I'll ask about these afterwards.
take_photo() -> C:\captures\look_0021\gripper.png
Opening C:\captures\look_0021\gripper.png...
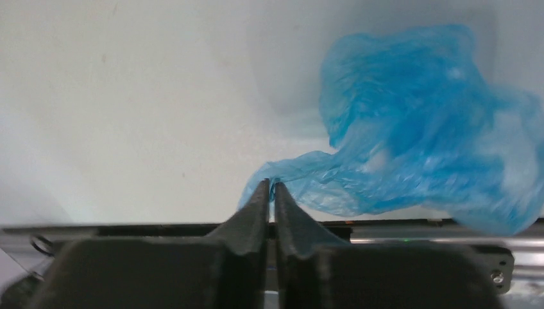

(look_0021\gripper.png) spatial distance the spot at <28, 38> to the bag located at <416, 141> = 41.8cm.
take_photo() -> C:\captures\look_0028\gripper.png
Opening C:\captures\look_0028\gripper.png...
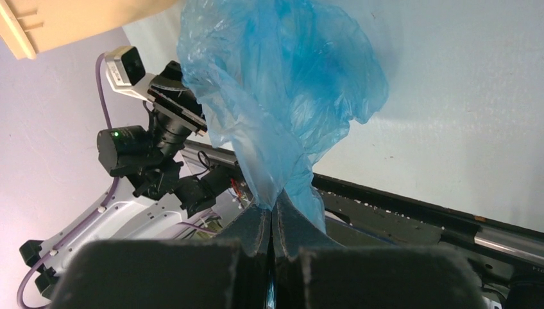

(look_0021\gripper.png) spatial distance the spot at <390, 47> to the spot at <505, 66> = 8.5cm.
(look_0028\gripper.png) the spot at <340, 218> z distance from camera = 45.6cm.
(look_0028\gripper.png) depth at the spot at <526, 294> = 25.5cm.
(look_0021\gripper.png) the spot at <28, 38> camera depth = 31.1cm.
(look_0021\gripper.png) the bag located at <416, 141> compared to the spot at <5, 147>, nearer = The bag located at <416, 141>.
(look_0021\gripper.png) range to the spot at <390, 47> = 21.3cm.
